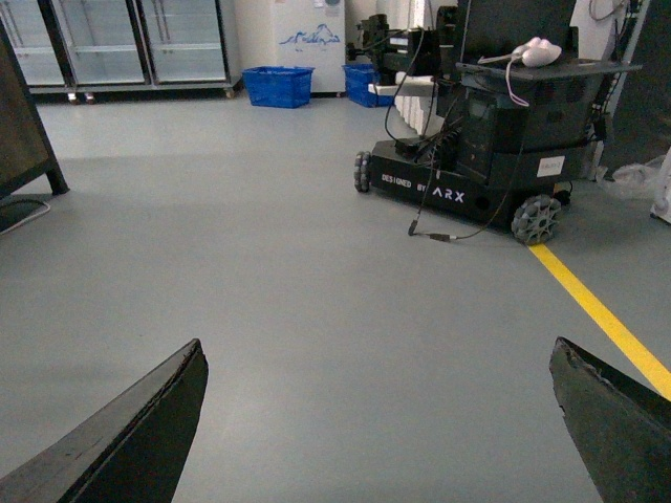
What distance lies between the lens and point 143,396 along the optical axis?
0.078 metres

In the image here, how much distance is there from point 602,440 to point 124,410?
0.091 metres

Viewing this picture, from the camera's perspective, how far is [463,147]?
132.2 cm

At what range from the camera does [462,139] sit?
4.315 feet

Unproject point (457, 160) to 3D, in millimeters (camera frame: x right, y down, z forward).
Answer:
(400, -316, 1372)

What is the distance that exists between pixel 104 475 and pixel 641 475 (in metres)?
0.091

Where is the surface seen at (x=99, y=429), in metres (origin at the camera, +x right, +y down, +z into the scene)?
(-0.040, 0.029, 0.070)

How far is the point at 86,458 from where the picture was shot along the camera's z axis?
6.4 cm

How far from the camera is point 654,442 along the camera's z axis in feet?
0.230

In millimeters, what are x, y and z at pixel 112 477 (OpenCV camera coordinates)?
(-36, 36, 67)

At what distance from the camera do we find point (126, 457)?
7.0 cm

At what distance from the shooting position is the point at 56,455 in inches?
2.56

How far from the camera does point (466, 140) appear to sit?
1.301m

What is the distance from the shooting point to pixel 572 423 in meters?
0.090
